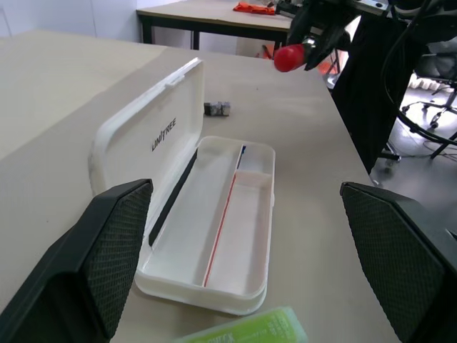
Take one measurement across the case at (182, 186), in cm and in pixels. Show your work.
Real span ≈ 13.9 cm
Edges: (126, 107), (263, 299)
Apparent span = √((263 − 126)² + (299 − 107)²) = 236 px
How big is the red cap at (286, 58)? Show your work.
Real span ≈ 3.0 cm
Edges: (274, 63), (304, 53)
Apparent span = √((304 − 274)² + (63 − 53)²) = 32 px
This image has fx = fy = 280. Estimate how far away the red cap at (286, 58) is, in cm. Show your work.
Depth = focal length × real span / apparent span = 280 × 3.0 / 32 = 26.2 cm
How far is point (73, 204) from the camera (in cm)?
23.6
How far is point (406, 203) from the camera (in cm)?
7.4
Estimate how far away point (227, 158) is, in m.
0.32
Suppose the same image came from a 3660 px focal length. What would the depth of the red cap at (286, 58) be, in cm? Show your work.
Depth = focal length × real span / apparent span = 3660 × 3.0 / 32 = 343.1 cm
